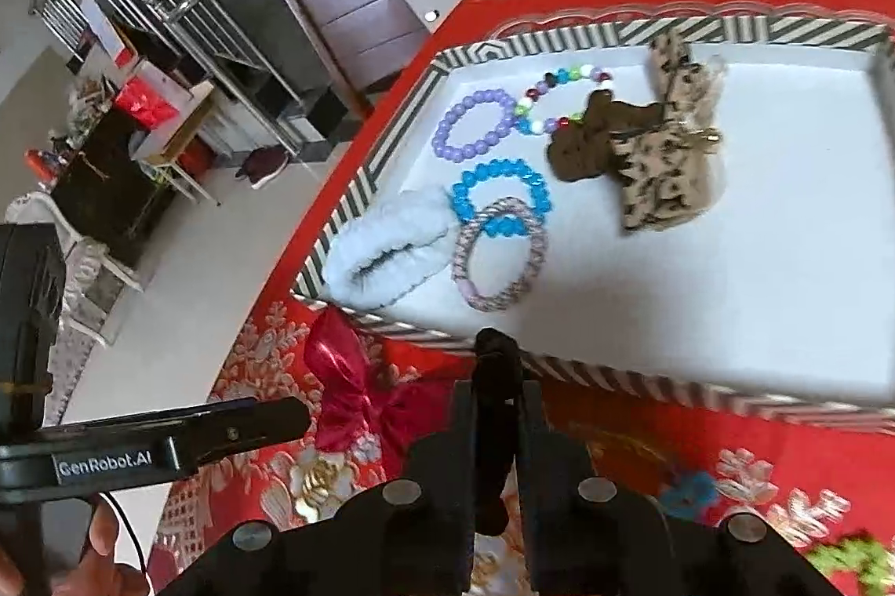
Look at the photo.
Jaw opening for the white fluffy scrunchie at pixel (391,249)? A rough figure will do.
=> approximately 5 cm
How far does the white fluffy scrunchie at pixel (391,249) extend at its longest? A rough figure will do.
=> approximately 8 cm
